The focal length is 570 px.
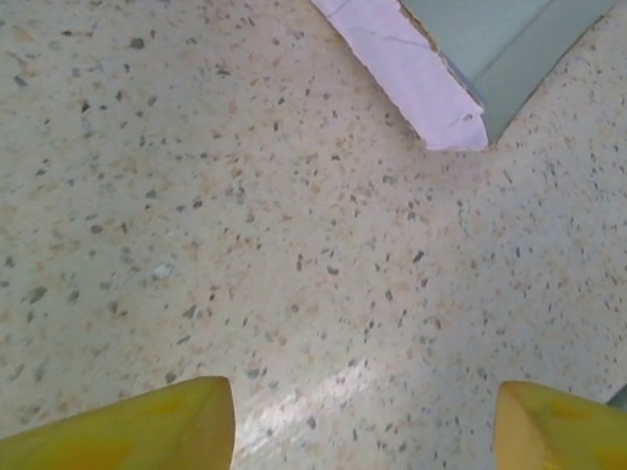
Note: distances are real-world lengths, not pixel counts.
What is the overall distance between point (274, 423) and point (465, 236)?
94 mm

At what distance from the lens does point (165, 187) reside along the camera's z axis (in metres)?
0.157

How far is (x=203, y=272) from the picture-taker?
161mm

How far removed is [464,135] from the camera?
0.565ft

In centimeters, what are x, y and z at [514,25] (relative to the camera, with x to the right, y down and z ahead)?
(8.3, -8.7, 22.2)

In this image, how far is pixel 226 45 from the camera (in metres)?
0.167

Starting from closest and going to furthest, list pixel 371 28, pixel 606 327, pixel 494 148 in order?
pixel 371 28
pixel 494 148
pixel 606 327

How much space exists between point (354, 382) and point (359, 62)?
10.5 cm

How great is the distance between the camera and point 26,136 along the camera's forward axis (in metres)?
0.142

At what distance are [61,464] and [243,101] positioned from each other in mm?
117

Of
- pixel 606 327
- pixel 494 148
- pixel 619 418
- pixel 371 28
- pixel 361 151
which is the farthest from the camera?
pixel 606 327

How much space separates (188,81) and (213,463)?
4.29 inches

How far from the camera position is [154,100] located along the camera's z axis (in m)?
0.156

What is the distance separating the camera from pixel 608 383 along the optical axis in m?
0.237

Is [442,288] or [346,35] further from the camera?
[442,288]

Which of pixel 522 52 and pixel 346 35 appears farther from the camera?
pixel 522 52

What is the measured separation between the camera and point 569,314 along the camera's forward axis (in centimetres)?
22.8

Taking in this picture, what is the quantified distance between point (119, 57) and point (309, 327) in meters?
0.094

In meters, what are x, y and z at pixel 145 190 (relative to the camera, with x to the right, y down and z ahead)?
(-0.045, -0.012, 0.155)

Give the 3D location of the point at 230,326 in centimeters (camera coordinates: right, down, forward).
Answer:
(-2.3, 2.6, 16.4)

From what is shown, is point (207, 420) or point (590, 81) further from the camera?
point (590, 81)

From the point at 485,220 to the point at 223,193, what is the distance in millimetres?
102

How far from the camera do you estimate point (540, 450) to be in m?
0.071
